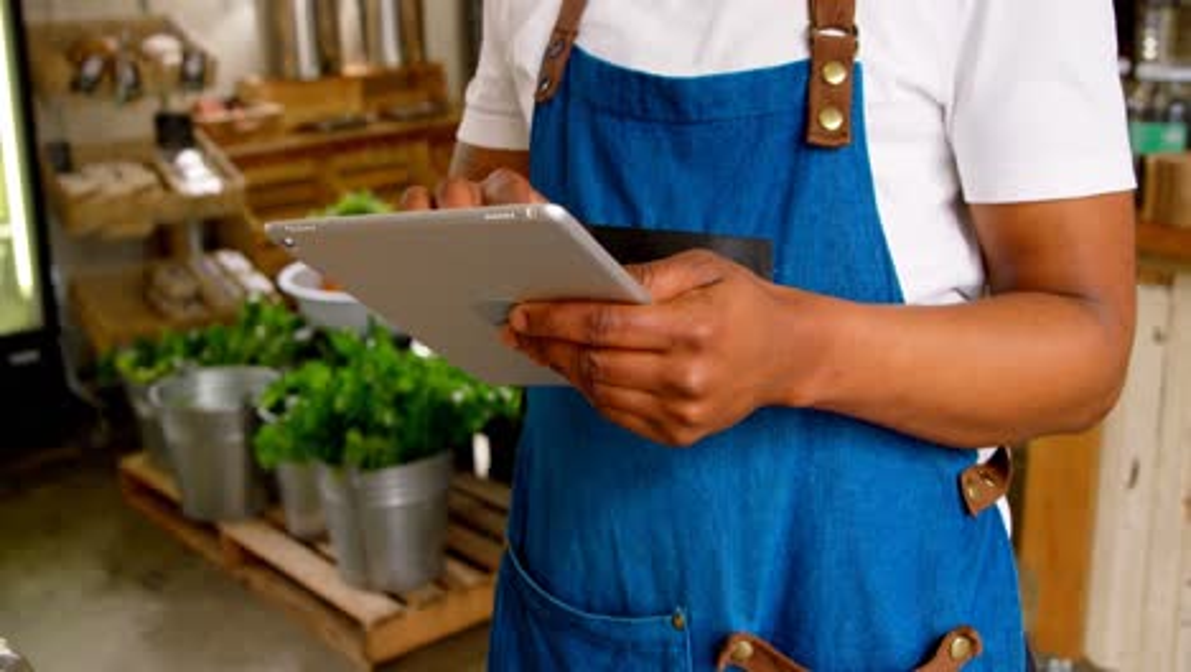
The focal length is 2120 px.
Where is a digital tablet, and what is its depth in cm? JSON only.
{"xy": [459, 276], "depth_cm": 115.5}
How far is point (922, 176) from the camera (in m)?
1.200
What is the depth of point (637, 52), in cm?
124.4
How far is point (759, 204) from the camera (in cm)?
120.5
